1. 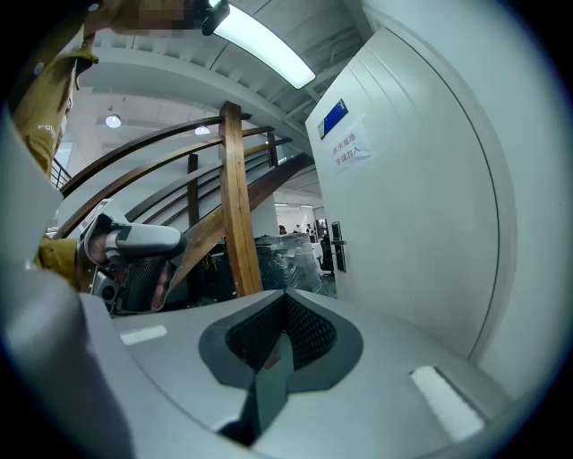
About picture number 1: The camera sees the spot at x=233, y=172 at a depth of 35.4 inches.
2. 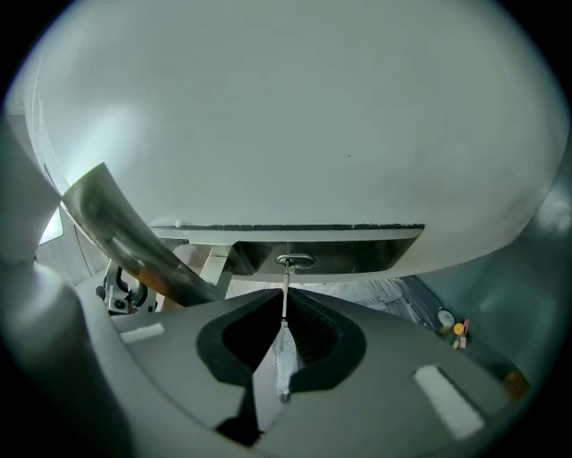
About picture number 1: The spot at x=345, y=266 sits 32.7 inches from the camera.
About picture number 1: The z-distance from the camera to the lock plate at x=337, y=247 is 34.6 inches.
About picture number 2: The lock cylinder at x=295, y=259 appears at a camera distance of 5.2 inches.
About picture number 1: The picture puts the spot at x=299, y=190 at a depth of 166.7 inches.
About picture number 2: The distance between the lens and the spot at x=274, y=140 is 2.6 inches.
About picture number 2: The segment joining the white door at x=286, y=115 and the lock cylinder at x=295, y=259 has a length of 4.6 inches.
